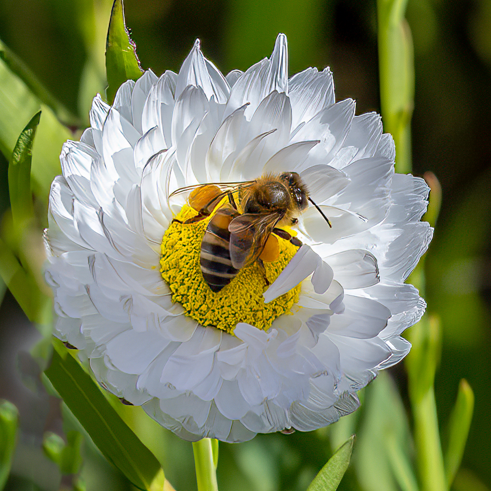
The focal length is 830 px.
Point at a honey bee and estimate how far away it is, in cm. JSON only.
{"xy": [244, 221], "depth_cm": 8.2}
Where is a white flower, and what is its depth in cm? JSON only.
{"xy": [143, 211], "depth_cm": 8.1}
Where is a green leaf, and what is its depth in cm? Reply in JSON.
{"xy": [22, 175], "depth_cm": 8.0}
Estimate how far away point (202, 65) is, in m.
0.08
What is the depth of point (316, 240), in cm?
8.8
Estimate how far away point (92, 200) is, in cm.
7.7
